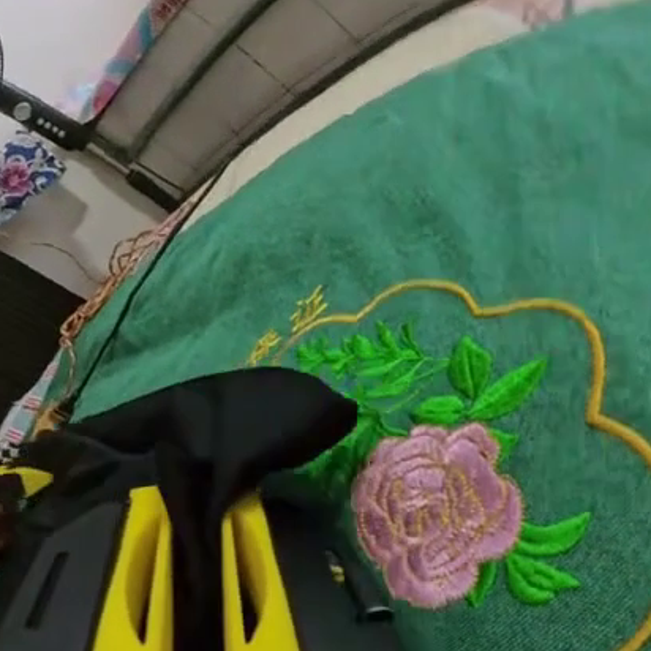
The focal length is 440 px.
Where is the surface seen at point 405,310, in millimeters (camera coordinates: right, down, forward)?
(45, -10, 259)

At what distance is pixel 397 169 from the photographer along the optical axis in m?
0.346

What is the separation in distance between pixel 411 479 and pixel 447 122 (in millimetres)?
270

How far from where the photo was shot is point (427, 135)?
344mm

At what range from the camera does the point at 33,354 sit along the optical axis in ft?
4.203

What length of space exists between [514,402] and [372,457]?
0.069 m

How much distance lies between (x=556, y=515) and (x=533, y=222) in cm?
15.0

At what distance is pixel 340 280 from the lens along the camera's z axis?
323mm

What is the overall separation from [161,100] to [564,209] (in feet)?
4.995

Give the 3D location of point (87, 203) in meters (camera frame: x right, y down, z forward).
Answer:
(-0.898, -0.551, 1.658)

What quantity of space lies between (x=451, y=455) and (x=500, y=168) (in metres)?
0.181

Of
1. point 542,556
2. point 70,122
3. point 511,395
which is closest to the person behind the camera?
point 542,556

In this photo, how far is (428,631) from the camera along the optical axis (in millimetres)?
134

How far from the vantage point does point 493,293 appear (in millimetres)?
224

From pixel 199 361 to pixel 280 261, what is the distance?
0.119 meters

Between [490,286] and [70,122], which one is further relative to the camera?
[70,122]

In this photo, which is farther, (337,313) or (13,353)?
(13,353)

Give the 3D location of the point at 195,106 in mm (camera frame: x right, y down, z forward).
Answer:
(-375, -746, 1418)

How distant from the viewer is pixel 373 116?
1.436 ft

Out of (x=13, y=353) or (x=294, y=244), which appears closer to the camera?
(x=294, y=244)

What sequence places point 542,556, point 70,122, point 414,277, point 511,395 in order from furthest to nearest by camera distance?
point 70,122 → point 414,277 → point 511,395 → point 542,556

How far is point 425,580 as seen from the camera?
0.148 m

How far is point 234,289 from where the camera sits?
443 mm
